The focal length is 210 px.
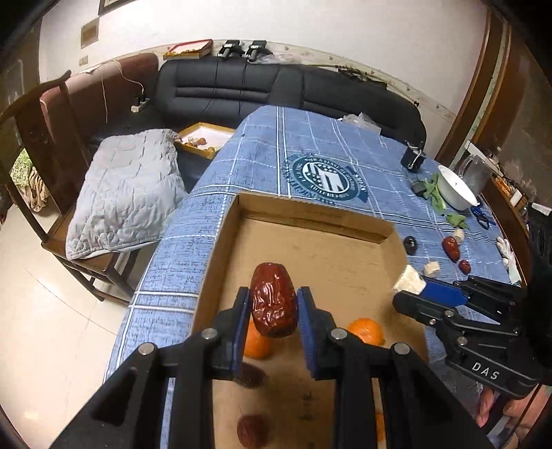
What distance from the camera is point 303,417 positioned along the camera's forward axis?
124mm

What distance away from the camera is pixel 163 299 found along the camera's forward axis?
165mm

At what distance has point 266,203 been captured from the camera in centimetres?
22.8

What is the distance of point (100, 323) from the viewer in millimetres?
698

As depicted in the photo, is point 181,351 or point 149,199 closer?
point 181,351

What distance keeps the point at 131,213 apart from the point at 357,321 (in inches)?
21.66

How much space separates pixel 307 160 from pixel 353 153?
0.142 meters

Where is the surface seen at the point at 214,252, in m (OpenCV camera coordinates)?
(-0.048, 0.012, 0.172)

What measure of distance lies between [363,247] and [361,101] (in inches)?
45.79

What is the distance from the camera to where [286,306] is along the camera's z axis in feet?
0.341

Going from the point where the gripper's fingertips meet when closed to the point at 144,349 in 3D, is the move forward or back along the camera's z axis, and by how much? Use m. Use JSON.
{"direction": "back", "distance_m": 0.068}

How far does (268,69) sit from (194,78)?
446 mm

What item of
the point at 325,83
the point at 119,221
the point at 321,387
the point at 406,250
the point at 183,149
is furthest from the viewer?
the point at 325,83

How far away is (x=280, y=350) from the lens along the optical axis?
16.0 centimetres

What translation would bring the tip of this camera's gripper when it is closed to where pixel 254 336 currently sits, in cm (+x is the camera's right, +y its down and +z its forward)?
(-1.3, 3.7, 1.2)

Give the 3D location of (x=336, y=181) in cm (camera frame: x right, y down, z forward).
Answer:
(10.6, -9.3, 33.3)

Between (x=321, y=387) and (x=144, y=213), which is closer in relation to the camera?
(x=321, y=387)

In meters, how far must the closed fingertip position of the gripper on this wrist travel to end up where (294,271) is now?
0.085

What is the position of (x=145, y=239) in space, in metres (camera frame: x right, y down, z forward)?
(-0.354, 0.005, 0.516)

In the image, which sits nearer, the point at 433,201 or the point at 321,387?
the point at 321,387

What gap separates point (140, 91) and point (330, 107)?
1201 millimetres

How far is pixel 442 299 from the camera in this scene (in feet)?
0.418

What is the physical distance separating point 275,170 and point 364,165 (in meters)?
0.207

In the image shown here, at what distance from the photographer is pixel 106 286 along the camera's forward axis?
0.764 m

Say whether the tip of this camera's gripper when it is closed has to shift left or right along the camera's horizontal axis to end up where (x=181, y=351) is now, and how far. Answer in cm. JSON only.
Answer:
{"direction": "left", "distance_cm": 3.6}

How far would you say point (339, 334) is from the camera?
0.247 feet

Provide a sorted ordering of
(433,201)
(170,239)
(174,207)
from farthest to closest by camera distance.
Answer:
(174,207) → (433,201) → (170,239)
